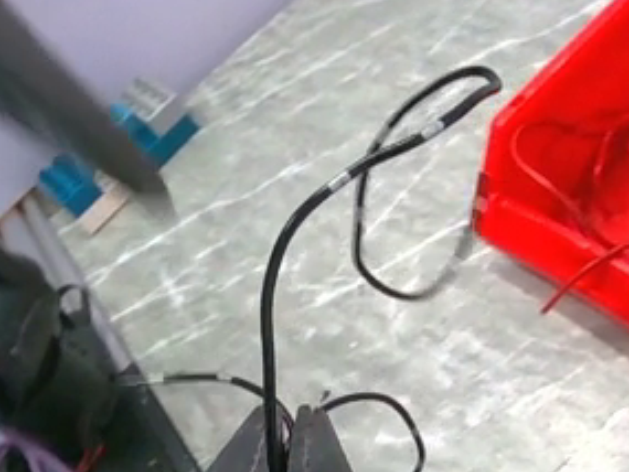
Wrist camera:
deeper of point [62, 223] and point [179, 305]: point [62, 223]
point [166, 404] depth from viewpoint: 55.8 cm
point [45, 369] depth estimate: 51.6 cm
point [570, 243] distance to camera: 43.0 cm
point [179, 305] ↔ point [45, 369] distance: 12.1 cm
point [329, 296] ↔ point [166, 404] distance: 12.8 cm
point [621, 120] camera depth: 48.9 cm
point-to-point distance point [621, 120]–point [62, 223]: 47.3 cm
